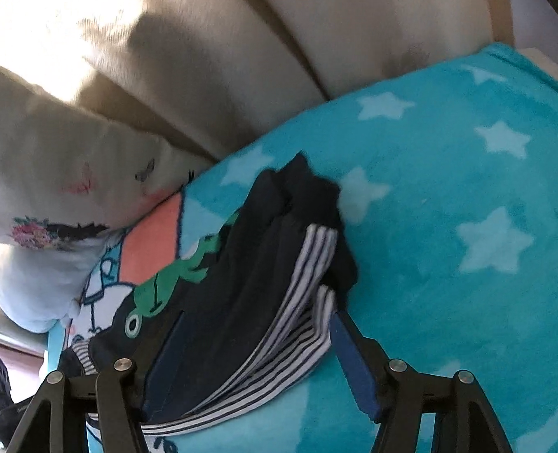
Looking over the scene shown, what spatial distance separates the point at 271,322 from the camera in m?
0.13

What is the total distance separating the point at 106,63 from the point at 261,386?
1.051 ft

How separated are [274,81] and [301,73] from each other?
0.03m

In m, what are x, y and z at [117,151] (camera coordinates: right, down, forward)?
(-0.169, -0.084, 0.223)

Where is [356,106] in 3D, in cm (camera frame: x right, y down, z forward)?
(8.5, -12.9, 24.3)

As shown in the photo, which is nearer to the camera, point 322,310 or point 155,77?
point 322,310

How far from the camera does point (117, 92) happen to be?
0.668 ft

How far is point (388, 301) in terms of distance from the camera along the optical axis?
14.9cm

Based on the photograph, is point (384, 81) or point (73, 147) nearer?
point (73, 147)

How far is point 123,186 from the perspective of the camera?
0.26 m

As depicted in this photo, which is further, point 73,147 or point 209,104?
point 209,104

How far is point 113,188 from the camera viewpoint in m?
0.25

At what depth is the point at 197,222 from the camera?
0.897 ft

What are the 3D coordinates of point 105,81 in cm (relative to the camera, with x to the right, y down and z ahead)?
(-17.8, -16.0, 19.1)

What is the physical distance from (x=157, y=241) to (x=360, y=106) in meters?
0.29

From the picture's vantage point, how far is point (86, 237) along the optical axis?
27.6 centimetres

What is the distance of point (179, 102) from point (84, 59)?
127 mm

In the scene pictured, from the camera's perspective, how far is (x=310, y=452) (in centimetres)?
11.8

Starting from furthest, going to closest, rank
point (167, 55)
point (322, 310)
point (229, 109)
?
point (229, 109)
point (167, 55)
point (322, 310)

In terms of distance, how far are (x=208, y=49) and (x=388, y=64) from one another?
210 mm

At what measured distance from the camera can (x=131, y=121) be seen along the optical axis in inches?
9.17

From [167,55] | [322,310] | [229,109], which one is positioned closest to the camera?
[322,310]

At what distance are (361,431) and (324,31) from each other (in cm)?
34.2
